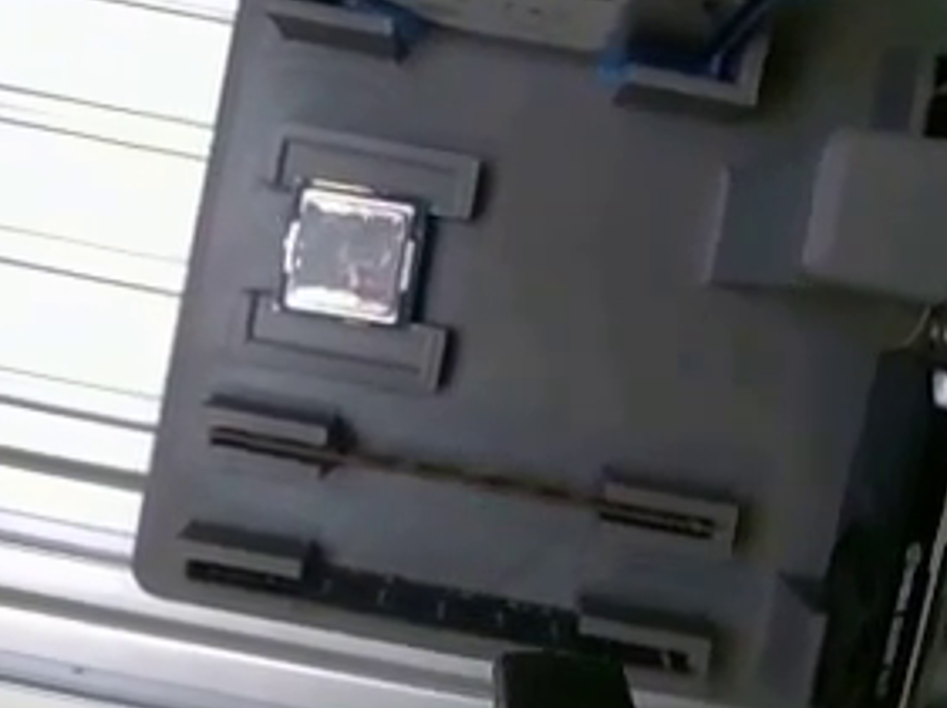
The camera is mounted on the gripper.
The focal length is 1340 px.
Operator: Depth estimate for the square silver processor chip, please. In millimeters, please. Say it as you would aloud.
Robot: three hundred sixty millimetres
Operator: Wider than 18 millimetres? I mean the square silver processor chip.
Robot: yes
